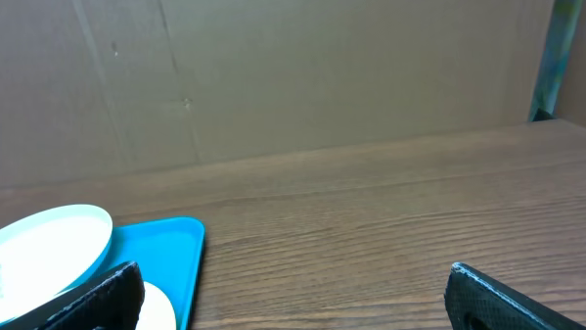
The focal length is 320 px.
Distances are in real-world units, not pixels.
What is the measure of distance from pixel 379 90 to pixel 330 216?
29.1 centimetres

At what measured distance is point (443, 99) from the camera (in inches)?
23.99

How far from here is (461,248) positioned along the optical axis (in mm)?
353

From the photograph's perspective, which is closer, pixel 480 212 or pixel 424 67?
pixel 480 212

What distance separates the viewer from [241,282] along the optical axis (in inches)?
13.57

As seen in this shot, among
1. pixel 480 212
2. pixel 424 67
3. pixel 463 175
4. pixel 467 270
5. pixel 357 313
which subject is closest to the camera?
pixel 467 270

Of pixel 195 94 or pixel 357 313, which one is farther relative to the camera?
pixel 195 94

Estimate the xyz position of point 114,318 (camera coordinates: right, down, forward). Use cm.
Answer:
(-4.7, 4.0, 8.2)

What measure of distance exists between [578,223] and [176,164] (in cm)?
64.4

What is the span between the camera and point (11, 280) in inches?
14.81

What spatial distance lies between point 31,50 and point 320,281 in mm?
626

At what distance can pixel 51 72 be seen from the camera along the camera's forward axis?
569 millimetres

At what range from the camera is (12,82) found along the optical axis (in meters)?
0.57

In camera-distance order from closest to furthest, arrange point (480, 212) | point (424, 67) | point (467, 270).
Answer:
1. point (467, 270)
2. point (480, 212)
3. point (424, 67)

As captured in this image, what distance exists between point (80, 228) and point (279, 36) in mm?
432

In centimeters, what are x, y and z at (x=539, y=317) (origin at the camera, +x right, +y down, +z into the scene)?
(4.8, 3.0, 6.2)

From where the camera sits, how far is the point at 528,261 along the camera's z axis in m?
0.33

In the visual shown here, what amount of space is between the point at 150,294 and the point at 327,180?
303 mm

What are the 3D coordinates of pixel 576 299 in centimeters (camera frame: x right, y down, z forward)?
(25.3, 12.0, 28.2)

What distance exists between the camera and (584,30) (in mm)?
552

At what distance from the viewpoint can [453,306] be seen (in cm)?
9.1

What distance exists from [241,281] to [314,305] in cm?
8.7

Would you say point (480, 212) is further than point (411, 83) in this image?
No
